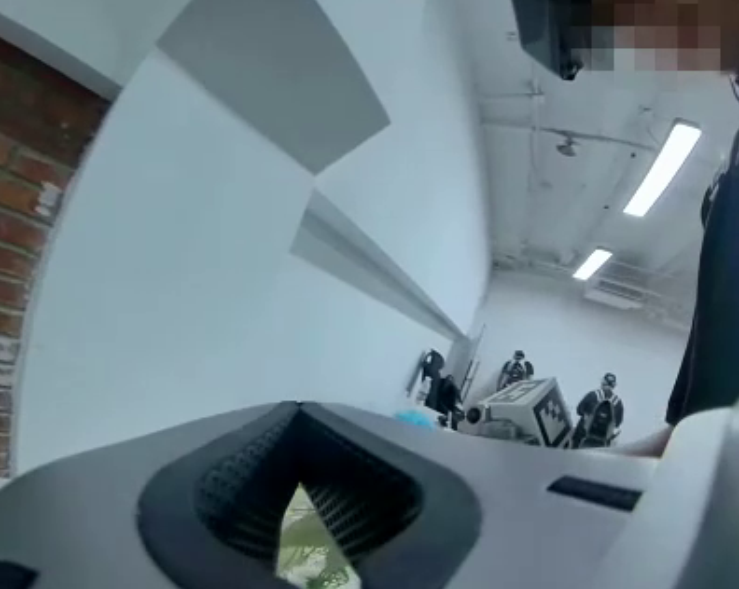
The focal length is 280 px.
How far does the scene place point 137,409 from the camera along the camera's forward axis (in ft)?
1.189

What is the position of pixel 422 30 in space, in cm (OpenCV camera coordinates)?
(29.0, -107.9, 92.1)

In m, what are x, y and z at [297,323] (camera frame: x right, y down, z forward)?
(-0.254, 0.107, 0.990)

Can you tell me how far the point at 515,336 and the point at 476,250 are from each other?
210.9 cm

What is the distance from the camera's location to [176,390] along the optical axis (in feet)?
1.395

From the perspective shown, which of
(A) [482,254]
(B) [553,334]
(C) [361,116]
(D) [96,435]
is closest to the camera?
(D) [96,435]

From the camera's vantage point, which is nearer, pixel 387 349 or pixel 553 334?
pixel 387 349

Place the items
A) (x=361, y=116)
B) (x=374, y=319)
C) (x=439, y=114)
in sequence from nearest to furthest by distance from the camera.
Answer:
(x=361, y=116), (x=439, y=114), (x=374, y=319)

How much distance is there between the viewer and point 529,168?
2.547 m

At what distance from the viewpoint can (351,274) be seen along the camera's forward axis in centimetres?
122.5

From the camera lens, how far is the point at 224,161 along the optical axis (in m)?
0.384

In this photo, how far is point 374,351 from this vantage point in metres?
1.712

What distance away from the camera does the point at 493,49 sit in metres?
1.465

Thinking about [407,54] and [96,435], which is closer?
[96,435]

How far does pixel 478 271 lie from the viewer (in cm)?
360.3

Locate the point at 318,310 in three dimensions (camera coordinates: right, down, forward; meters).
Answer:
(-0.195, 0.063, 1.077)

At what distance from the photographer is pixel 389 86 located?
478mm

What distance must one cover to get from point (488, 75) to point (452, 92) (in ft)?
2.131

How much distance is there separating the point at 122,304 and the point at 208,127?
305 mm

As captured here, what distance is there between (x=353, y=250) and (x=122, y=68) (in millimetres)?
991

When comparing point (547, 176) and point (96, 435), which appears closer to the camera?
point (96, 435)

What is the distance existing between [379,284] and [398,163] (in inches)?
26.35

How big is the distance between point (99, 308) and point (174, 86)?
0.343 metres
